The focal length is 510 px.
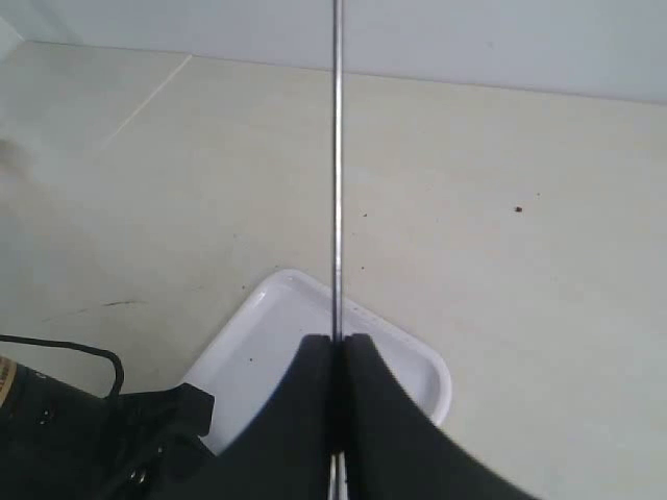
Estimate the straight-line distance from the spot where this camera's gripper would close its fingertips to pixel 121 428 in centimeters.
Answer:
18.6

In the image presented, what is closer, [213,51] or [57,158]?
[213,51]

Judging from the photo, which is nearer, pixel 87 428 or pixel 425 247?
pixel 87 428

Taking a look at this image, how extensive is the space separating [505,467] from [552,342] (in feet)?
0.24

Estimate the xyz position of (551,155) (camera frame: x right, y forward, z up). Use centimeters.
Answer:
(16.0, 37.5, 5.4)

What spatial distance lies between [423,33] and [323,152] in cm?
14.3

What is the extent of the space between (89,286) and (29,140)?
587mm

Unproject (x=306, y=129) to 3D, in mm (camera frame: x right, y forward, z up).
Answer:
(-27, 556, 108)

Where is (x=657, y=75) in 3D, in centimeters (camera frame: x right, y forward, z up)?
(21.5, 34.3, 10.2)

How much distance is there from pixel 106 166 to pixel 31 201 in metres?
0.16

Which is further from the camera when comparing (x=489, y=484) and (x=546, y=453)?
(x=546, y=453)

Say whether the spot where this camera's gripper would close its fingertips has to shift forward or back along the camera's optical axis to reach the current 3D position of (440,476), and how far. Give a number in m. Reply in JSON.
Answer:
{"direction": "back", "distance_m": 0.055}

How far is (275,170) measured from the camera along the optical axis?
53.7cm

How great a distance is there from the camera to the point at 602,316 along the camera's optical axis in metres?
0.29

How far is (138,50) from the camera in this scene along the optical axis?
100.8 cm

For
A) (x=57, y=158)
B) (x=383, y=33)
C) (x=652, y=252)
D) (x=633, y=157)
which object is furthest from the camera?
(x=57, y=158)

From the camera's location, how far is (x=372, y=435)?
0.08m

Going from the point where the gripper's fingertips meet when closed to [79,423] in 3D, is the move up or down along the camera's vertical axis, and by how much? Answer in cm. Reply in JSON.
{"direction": "down", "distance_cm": 5.9}

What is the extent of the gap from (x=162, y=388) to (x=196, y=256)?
0.14 meters

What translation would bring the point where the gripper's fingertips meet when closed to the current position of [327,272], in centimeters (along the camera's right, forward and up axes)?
(-0.5, 28.9, -0.1)

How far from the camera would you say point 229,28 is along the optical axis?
693 mm

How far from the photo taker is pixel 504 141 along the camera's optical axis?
1.336ft

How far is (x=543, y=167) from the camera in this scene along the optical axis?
372 millimetres

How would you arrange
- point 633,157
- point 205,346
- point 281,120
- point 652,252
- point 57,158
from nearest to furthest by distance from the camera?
point 652,252 < point 633,157 < point 205,346 < point 281,120 < point 57,158

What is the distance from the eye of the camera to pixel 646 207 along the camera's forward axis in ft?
1.04

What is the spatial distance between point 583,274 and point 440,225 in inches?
4.18

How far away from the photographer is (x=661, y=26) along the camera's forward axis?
31.3 cm
